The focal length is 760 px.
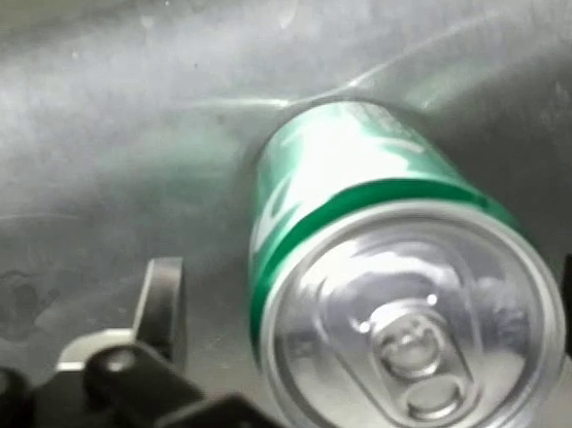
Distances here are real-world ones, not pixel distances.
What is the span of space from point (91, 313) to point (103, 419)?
0.415 feet

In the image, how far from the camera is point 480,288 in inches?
5.48

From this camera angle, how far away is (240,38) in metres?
0.214

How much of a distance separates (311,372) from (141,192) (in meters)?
0.101

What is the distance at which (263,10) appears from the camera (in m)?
0.213

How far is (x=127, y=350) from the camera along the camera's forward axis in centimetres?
11.8

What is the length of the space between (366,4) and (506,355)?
113 mm

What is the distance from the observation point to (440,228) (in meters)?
0.136

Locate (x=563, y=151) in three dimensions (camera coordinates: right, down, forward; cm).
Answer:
(8.1, -1.8, 22.9)

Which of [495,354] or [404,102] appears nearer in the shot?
[495,354]

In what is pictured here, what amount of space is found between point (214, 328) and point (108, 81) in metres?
0.082

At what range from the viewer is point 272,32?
215 millimetres

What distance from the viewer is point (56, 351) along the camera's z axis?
0.767ft

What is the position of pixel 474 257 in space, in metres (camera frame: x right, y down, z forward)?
(0.033, 0.008, 0.138)

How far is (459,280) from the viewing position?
0.456ft

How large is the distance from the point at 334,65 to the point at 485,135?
0.049 m

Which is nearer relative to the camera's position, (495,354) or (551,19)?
(495,354)

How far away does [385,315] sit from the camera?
13.8cm

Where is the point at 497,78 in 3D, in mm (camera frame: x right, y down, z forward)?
(60, -39, 223)

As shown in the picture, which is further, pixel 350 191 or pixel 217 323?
pixel 217 323
